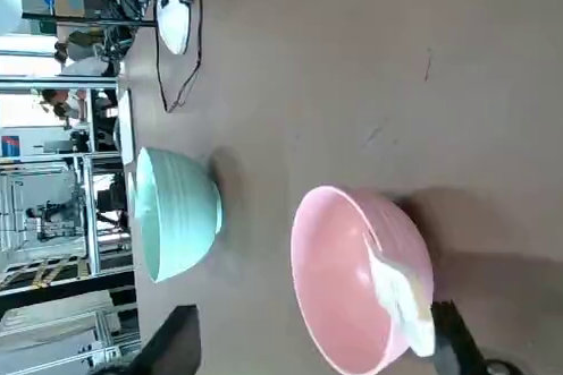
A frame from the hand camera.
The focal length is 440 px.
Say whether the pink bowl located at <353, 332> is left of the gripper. Nope.
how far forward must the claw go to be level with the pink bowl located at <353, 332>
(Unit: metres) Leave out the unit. 0.133
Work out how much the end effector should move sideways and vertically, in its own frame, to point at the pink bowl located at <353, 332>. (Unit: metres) right: 0.015, down: 0.081
